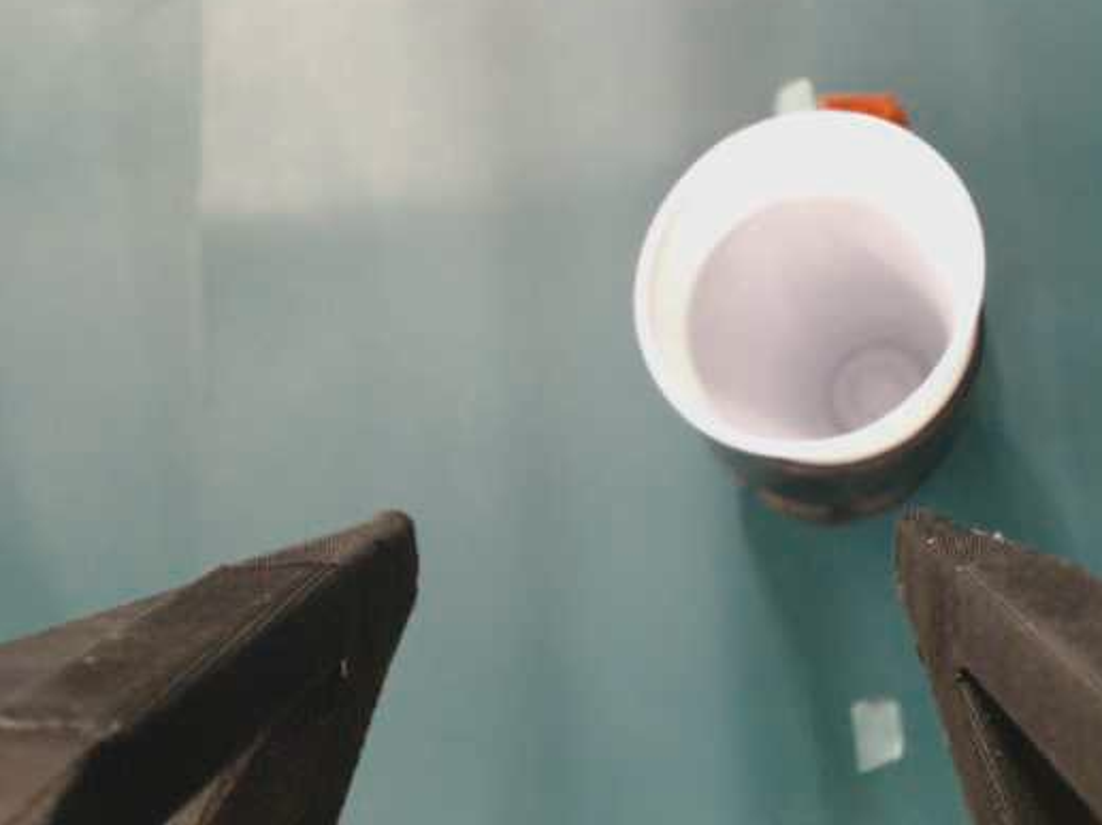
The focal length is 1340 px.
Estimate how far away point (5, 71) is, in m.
0.429
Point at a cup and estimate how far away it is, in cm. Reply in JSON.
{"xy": [811, 282], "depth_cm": 33.2}
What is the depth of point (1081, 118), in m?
0.386
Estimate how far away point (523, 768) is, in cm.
35.9
